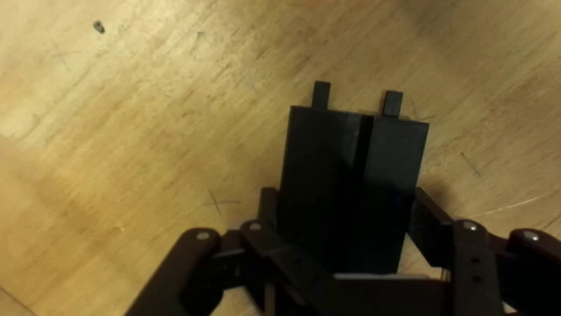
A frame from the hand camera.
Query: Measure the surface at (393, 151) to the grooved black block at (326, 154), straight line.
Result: 3.1cm
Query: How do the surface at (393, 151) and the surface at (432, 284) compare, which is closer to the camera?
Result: the surface at (432, 284)
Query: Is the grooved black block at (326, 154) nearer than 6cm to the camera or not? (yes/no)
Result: no
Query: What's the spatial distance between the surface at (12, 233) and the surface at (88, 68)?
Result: 9.7cm
